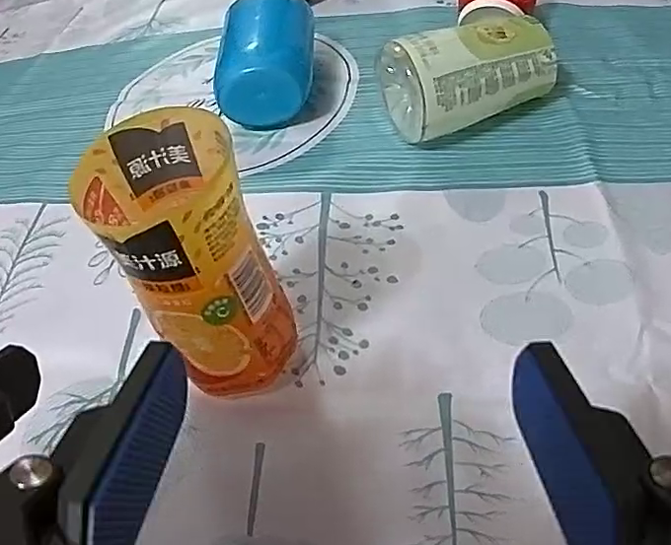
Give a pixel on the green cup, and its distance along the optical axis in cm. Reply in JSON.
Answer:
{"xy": [472, 87], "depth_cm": 33.6}

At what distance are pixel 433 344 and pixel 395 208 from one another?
9.4 cm

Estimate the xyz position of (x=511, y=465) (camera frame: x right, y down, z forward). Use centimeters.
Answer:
(7.3, 8.4, 24.0)

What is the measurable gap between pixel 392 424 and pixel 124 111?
0.34m

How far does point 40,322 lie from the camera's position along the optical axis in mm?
330

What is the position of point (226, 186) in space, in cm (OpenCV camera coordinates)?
(-3.7, -2.9, 20.3)

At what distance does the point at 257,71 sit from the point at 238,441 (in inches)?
9.13

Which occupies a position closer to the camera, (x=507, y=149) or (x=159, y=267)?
(x=159, y=267)

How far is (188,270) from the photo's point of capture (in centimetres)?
21.1

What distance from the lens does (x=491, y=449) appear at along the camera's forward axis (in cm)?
24.7

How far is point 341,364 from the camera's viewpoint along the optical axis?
286 mm

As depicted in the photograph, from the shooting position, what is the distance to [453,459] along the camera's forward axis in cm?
24.7

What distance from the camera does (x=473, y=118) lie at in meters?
0.35

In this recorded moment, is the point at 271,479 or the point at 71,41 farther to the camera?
the point at 71,41

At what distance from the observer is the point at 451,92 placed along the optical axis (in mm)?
333

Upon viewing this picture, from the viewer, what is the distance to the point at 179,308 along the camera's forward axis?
0.742 feet

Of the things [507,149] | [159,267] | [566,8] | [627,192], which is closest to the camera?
[159,267]

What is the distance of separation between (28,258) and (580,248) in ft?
1.11
